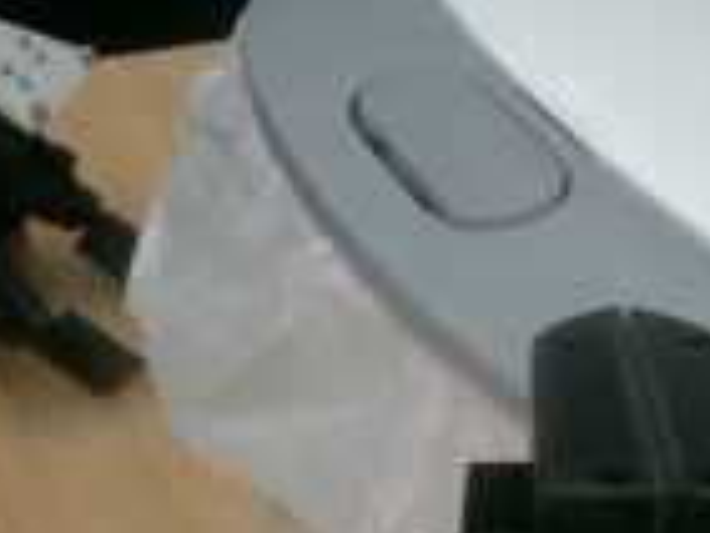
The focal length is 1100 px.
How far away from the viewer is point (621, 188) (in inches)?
6.01

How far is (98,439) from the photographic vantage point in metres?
0.447

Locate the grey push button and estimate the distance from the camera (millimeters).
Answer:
(455, 143), 163 millimeters

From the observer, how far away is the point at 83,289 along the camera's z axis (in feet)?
1.707

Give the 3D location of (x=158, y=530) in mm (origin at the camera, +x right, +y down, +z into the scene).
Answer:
(-71, 98, 413)

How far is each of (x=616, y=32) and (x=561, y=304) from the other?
0.229ft

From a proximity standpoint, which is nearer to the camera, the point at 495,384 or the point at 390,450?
the point at 495,384

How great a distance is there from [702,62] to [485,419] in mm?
81

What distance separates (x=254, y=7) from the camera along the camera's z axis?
0.670 ft

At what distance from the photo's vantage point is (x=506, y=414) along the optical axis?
0.420 ft

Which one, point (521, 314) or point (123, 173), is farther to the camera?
point (123, 173)

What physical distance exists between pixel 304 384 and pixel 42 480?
0.953 ft

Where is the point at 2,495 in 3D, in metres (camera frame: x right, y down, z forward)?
(-0.129, 0.086, 0.424)

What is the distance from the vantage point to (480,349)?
130mm

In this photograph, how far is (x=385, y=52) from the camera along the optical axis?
184 mm

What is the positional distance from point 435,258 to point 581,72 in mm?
50

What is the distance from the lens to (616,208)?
5.90 inches
